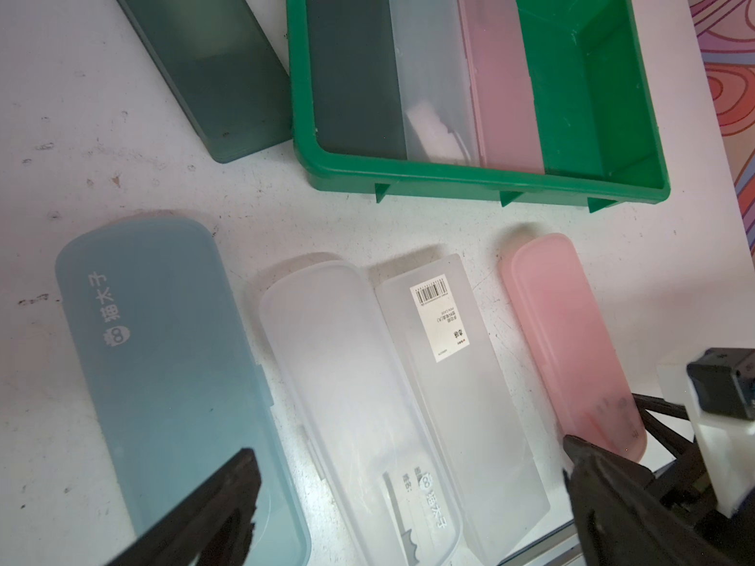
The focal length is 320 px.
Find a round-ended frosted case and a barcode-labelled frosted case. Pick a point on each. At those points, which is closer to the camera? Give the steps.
Round-ended frosted case: at (350, 401), depth: about 21.9 cm
Barcode-labelled frosted case: at (456, 390), depth: about 24.3 cm
Depths: 21.9 < 24.3
Closer to the camera: round-ended frosted case
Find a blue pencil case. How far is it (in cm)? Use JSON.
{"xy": [170, 381], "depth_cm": 17.7}
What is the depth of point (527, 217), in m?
0.33
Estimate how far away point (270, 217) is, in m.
0.23
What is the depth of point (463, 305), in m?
0.26
